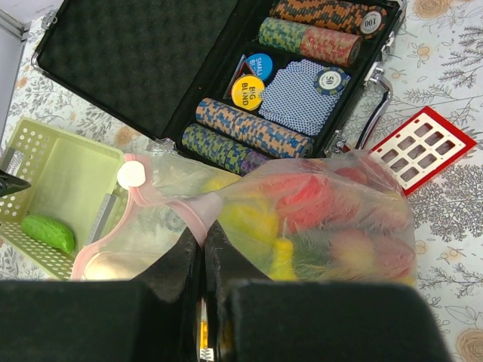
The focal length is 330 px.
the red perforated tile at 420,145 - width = 7.7 centimetres.
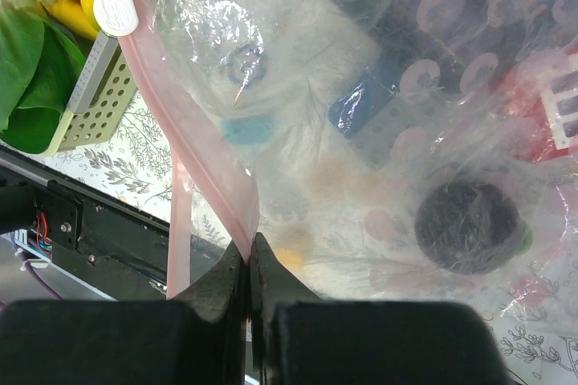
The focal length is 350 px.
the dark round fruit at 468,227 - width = 7.9 centimetres.
